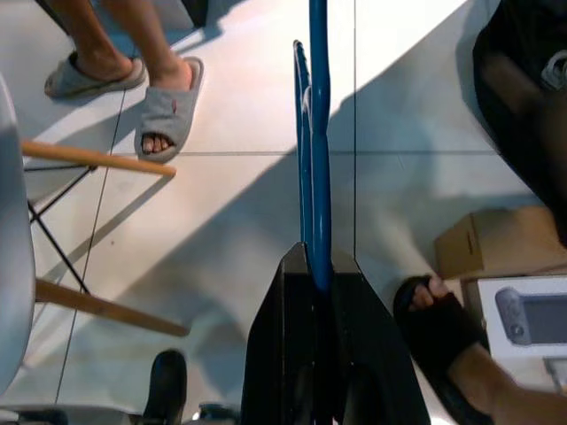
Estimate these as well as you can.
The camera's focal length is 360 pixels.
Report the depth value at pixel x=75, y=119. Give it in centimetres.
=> About 88.1 cm.
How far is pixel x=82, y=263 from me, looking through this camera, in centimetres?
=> 75.8 cm or so.
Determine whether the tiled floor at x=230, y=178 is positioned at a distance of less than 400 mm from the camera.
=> No.
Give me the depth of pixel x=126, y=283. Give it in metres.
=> About 0.729 m.
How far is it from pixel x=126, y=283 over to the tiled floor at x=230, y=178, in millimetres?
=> About 306 mm.
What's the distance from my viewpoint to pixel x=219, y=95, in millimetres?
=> That's 846 mm.
